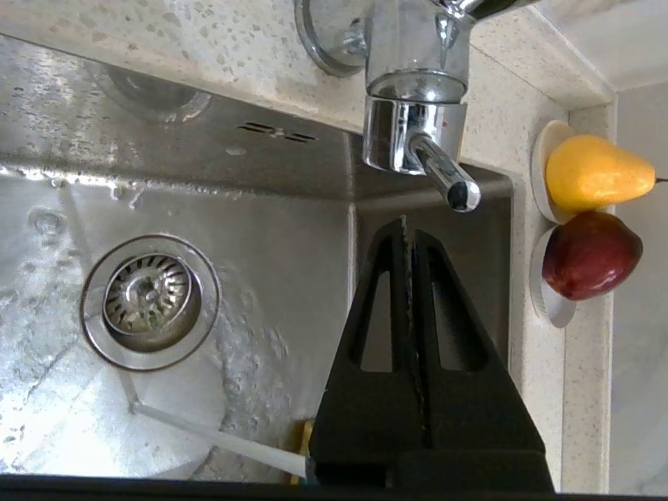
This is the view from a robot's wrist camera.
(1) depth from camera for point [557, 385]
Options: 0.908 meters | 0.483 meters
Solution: 0.483 meters
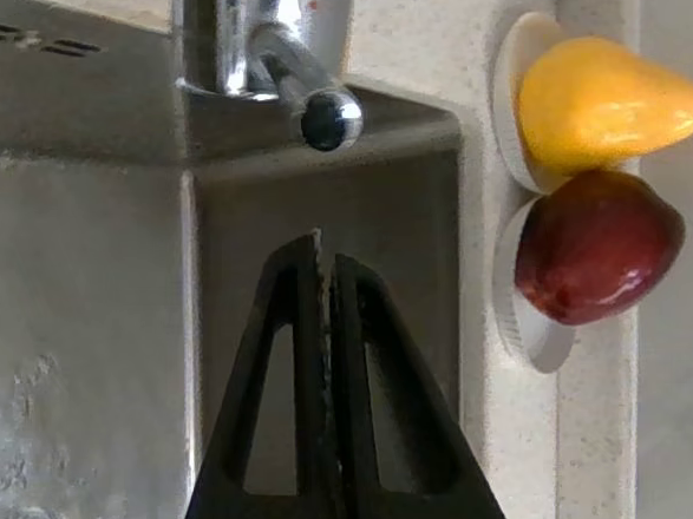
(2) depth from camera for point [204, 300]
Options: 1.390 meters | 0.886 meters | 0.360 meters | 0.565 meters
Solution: 0.565 meters
